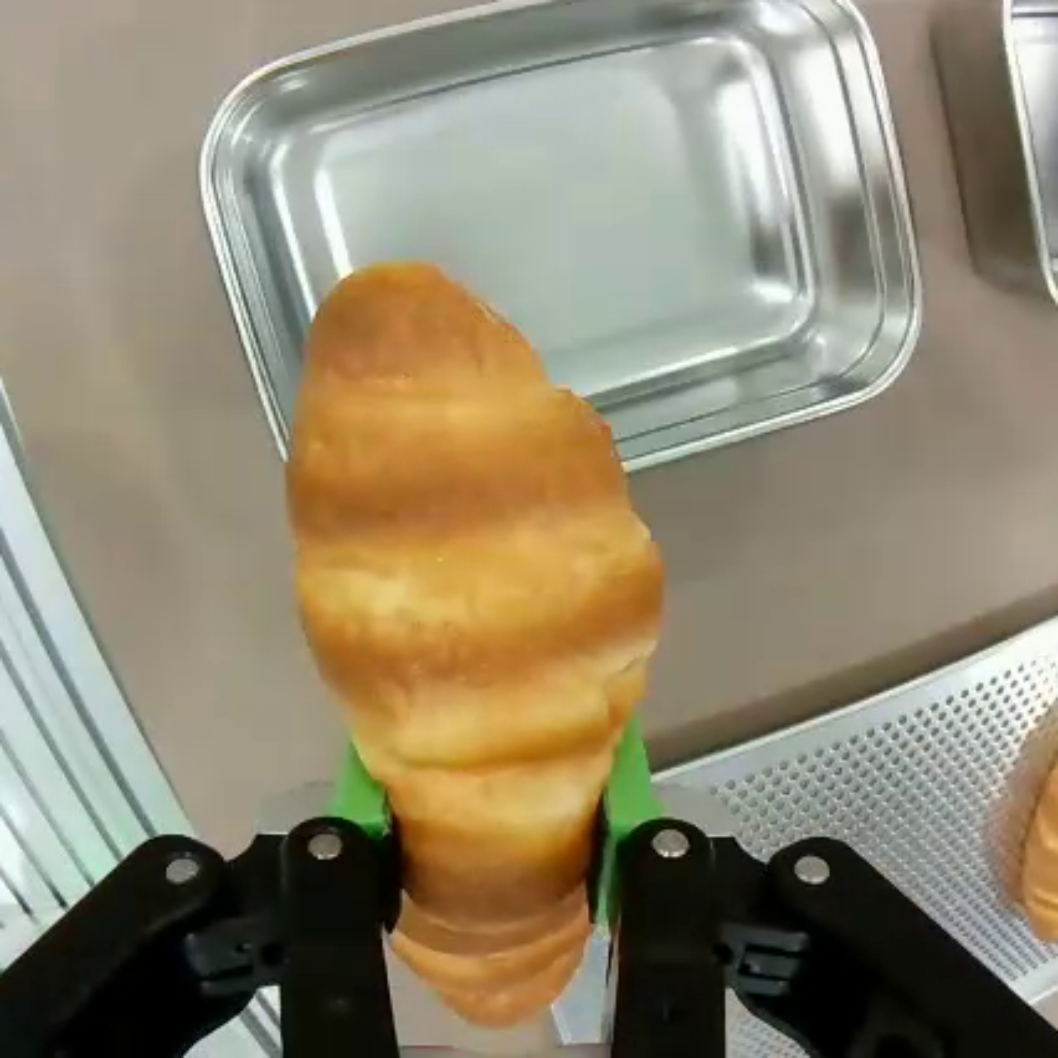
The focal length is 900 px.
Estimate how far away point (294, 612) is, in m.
0.303
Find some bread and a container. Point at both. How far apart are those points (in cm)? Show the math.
Bread: at (473, 614), depth ≈ 10.3 cm
Container: at (691, 192), depth ≈ 27.3 cm
Difference across the image ≈ 12.6 cm
Depth difference = 27.3 - 10.3 = 17.0 cm
Distance = √(difference across the image² + depth difference²) = √(12.6² + 17.0²) = 21.2 cm
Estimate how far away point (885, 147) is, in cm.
22.7
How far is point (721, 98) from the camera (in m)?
0.263
